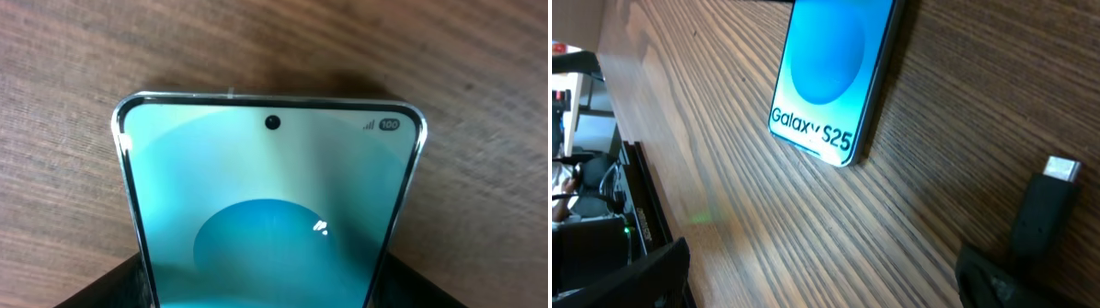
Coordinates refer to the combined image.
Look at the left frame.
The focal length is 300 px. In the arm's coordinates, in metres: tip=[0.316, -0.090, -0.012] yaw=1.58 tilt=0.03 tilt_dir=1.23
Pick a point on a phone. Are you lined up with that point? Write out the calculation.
Phone: pixel (267, 225)
Where the gripper would land: (263, 266)
Gap right in the picture ≈ 0.000 m
Gap up in the picture ≈ 0.022 m
Picture right, in the arm's axes = (cos(yaw), sin(yaw)) = (cos(1.58), sin(1.58)) = (-0.009, 1.000)
Picture up, in the arm's axes = (-sin(yaw), cos(yaw)) = (-1.000, -0.009)
Move = gap right × picture right + gap up × picture up = 0.000 × (-0.009, 1.000) + 0.022 × (-1.000, -0.009) = (-0.022, 0.000) m
Goal = tip + move = (0.316, -0.090) + (-0.022, 0.000) = (0.294, -0.090) m
Distance to move = √((-0.022)² + 0.000²) = 0.022 m
Lined up (within 0.02 m)? 0.022 ≥ 0.02, so no
